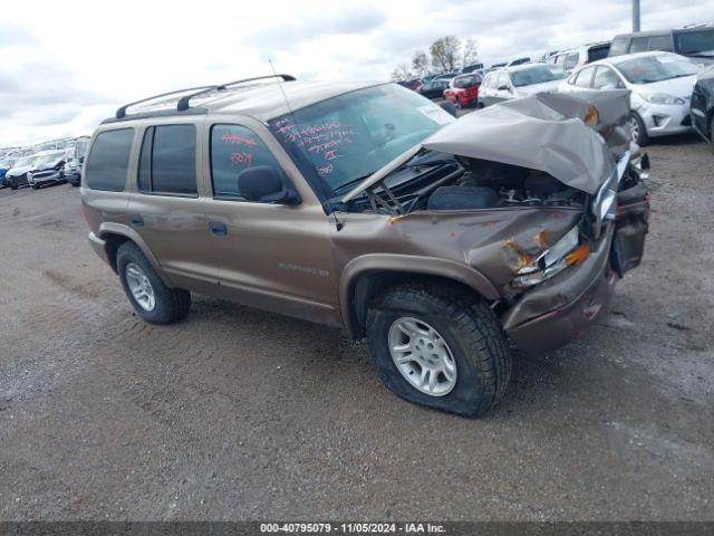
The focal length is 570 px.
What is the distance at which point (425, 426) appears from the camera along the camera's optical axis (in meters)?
3.28

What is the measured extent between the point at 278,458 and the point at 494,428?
3.99 feet

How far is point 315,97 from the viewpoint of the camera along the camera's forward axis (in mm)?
4008

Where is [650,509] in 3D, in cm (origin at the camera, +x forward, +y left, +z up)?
(246, -126, -104)

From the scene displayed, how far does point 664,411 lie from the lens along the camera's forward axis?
305cm

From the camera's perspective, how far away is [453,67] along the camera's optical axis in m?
78.9

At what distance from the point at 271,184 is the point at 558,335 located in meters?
1.75

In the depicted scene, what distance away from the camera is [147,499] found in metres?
3.06

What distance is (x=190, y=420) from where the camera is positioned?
3.74 metres

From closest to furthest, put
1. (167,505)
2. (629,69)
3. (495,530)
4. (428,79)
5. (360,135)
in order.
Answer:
(495,530) → (167,505) → (360,135) → (629,69) → (428,79)

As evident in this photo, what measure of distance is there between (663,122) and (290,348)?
25.9 feet

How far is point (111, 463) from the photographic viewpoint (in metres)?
3.42

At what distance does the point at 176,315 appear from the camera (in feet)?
17.4

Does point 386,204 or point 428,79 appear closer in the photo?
point 386,204

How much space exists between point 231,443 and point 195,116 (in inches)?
89.7

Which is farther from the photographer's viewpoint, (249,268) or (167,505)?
(249,268)

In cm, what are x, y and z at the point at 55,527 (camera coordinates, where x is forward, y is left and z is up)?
(298, 157, -135)

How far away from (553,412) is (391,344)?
980 mm

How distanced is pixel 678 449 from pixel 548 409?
670 mm

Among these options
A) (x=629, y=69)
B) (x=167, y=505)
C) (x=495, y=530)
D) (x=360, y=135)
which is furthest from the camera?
(x=629, y=69)

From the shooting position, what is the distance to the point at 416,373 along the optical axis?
3396mm

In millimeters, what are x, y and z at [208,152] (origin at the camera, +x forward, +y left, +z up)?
(4020, 1043, 808)

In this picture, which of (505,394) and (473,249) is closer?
(473,249)
